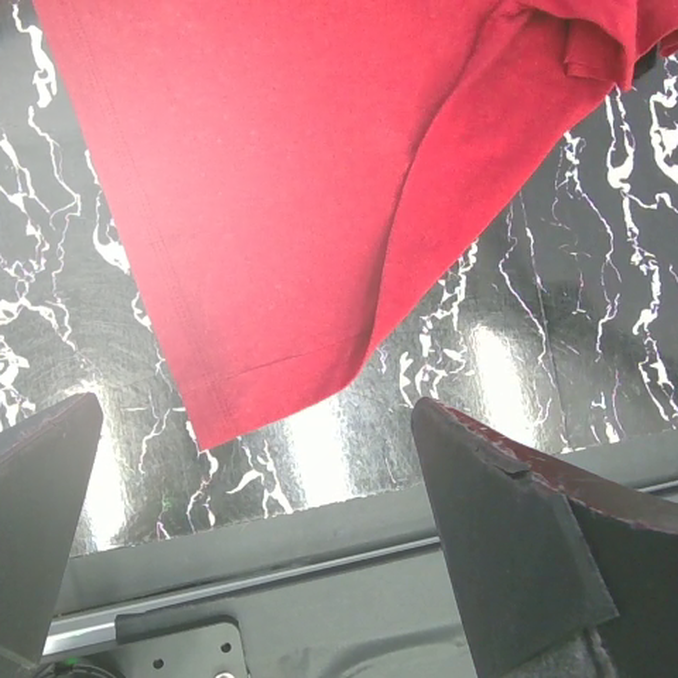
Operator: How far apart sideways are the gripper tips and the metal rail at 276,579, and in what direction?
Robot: right: 0.010 m
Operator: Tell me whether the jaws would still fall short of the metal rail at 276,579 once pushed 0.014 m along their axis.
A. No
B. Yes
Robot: B. Yes
